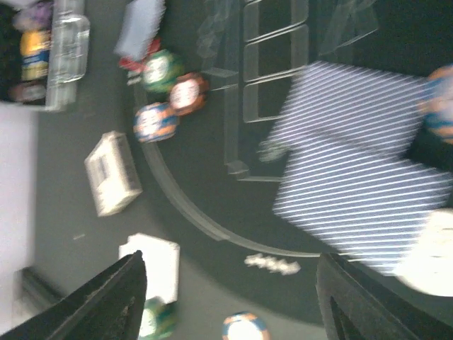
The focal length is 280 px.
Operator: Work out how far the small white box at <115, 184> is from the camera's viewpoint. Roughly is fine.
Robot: 35 cm
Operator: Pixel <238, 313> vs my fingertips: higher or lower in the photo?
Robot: Lower
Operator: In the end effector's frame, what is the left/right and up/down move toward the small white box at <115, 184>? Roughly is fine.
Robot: Left 14 cm / down 10 cm
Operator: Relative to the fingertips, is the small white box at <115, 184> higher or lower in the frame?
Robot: Higher
